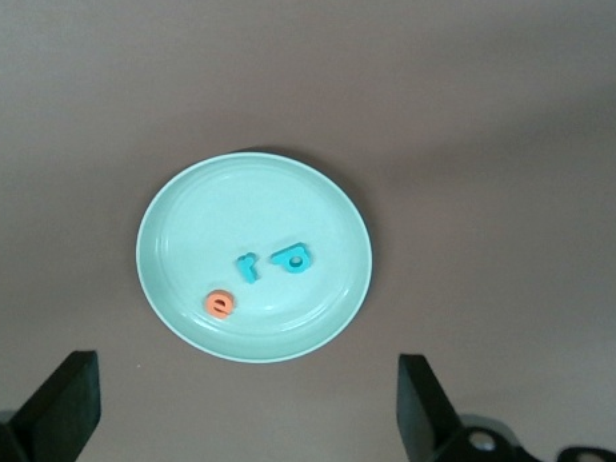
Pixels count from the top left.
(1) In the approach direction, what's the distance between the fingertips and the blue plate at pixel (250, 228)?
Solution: About 28.2 cm.
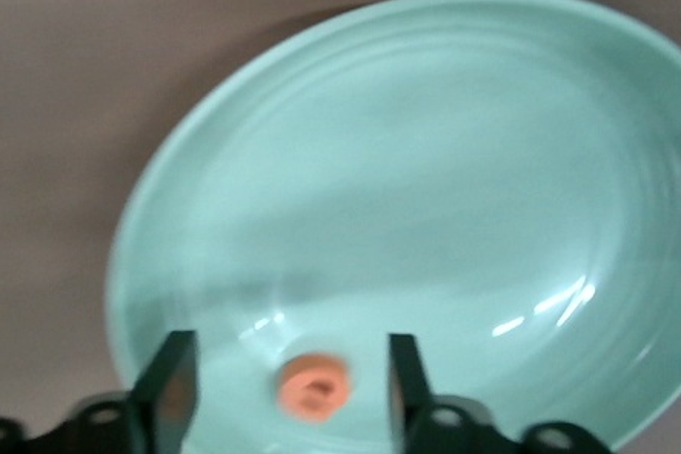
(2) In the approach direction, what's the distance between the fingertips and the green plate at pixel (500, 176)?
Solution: About 2.9 cm.
